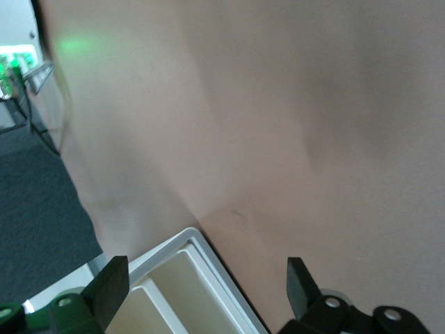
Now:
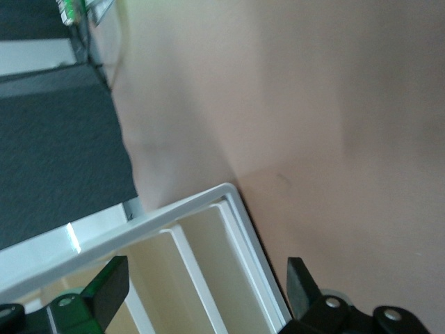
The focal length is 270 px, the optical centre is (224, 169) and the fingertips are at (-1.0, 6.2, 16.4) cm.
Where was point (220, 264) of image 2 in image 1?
[198, 308]
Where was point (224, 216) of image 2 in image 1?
[193, 260]
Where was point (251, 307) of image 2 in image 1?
out of view
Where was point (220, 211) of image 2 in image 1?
[188, 256]
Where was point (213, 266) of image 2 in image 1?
[191, 312]
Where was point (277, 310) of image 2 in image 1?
out of view
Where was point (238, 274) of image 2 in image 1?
[218, 315]
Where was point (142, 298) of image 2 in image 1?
out of view
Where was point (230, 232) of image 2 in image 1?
[202, 275]
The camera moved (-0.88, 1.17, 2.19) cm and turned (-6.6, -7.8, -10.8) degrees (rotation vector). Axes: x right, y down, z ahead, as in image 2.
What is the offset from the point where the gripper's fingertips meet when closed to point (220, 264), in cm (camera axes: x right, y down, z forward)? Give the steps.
Match in image 1: (198, 308)
Lens distortion: small
Without the rotation = (198, 308) rotated by (6.6, 7.8, 10.8) degrees = (214, 266)
Disparity in x = 214 − 220 = -6 px, too small to triangulate
Depth by eye ≈ 32.3 cm
Right of the camera = (x − centre x) × depth / focal length = (220 − 224) × 32.3 / 270 = -0.5 cm
Down from the camera = (y − centre y) × depth / focal length = (264 − 169) × 32.3 / 270 = 11.4 cm
Offset = (right, down, depth) − fingertips = (-0.5, 11.4, 32.3) − (-1.0, 6.2, 16.4) = (0.5, 5.2, 15.9) cm
Between the fingers? no
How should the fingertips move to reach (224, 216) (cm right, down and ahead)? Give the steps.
Match in image 1: (193, 260)
Lens distortion: small
Without the rotation = (193, 260) rotated by (6.6, 7.8, 10.8) degrees = (217, 222)
Disparity in x = 217 − 224 = -7 px, too small to triangulate
Depth by eye ≈ 32.1 cm
Right of the camera = (x − centre x) × depth / focal length = (224 − 224) × 32.1 / 270 = 0.0 cm
Down from the camera = (y − centre y) × depth / focal length = (216 − 169) × 32.1 / 270 = 5.6 cm
Offset = (right, down, depth) − fingertips = (0.0, 5.6, 32.1) − (-1.0, 6.2, 16.4) = (1.0, -0.6, 15.7) cm
Between the fingers? no
